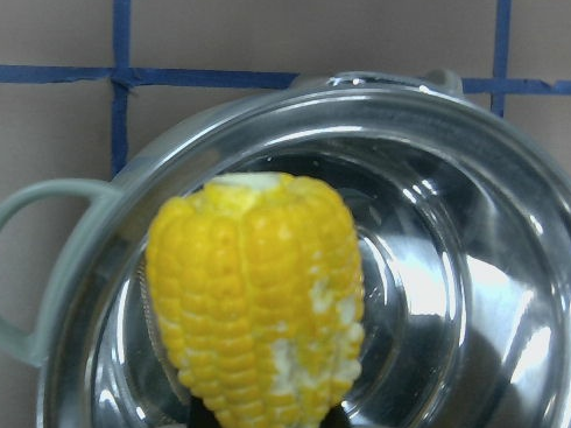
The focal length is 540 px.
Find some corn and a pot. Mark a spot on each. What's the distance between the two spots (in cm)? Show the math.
Corn: at (254, 266), depth ≈ 10.7 cm
Pot: at (479, 385), depth ≈ 28.0 cm
Offset in the image plane ≈ 15.1 cm
Depth offset = 28.0 − 10.7 = 17.3 cm
Total distance = √(offset in the image plane² + depth offset²) = √(15.1² + 17.3²) = 23.0 cm
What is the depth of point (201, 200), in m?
0.120
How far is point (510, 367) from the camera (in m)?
0.264
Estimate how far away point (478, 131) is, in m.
0.212
